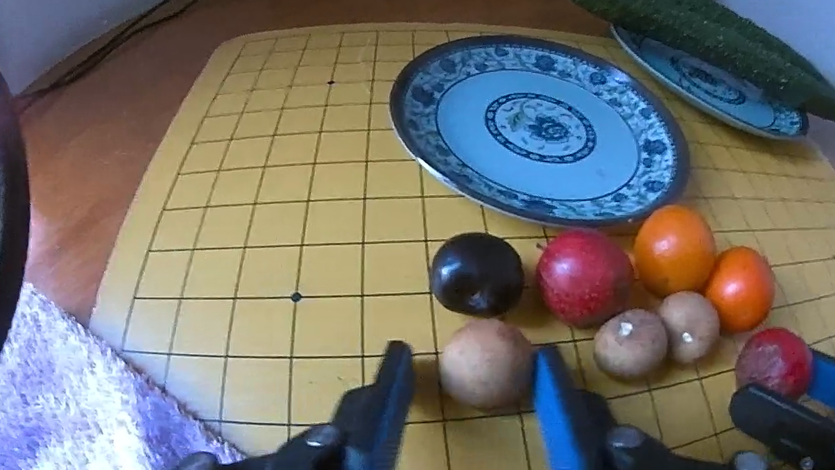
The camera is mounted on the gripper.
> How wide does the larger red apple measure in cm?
It measures about 3.0cm.
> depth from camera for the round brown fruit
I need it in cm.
It's roughly 11.0cm from the lens.
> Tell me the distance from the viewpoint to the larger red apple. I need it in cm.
Depth: 12.5cm.
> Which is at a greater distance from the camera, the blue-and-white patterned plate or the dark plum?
Farther: the blue-and-white patterned plate
